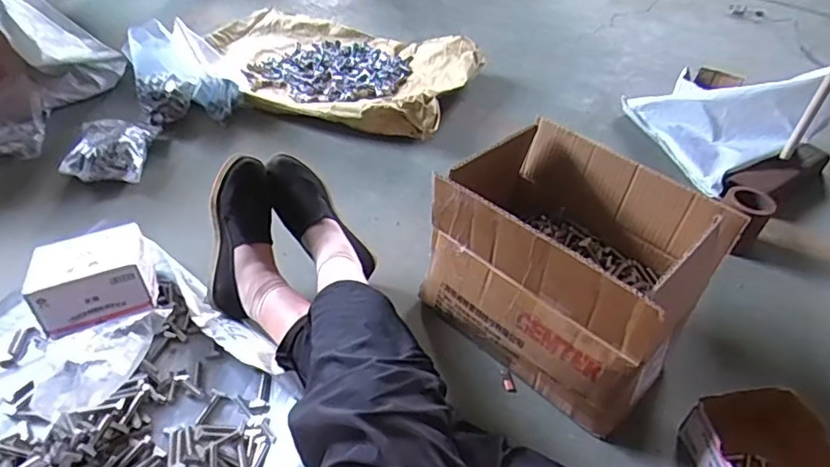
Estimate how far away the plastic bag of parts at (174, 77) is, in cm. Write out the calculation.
Edges: (136, 92), (241, 92)
True span ~ 23.6 cm
Span in pixels = 241 - 136 = 105 px
Focal length ~ 550 px
Distance = focal length * true span / span in pixels = 550 * 23.6 / 105 = 123.6 cm
